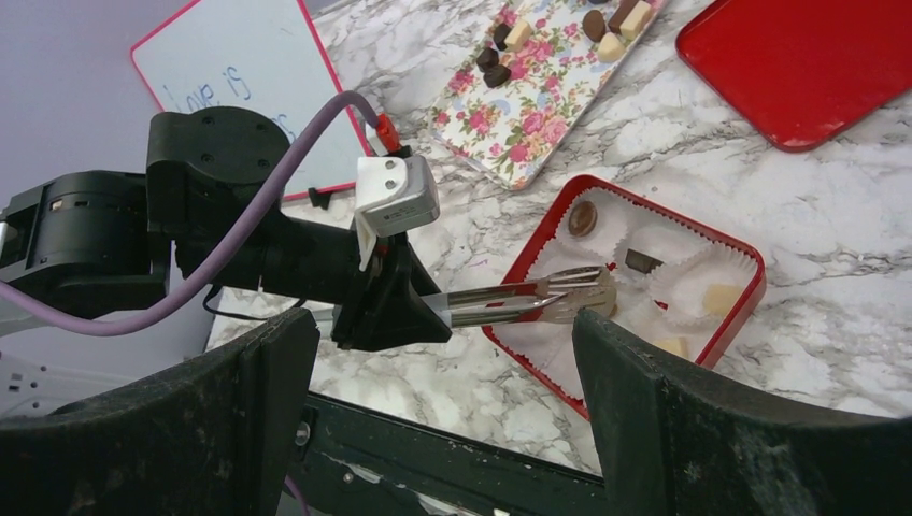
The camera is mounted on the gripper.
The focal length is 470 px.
| left/right shift for the box at (527, 259) | Right 7.4 cm |
| finger-to-dark block at (641, 261) gap | 32.0 cm |
| the box at (527, 259) forward offset from the gripper tips along the gripper's pointing direction | 21.9 cm |
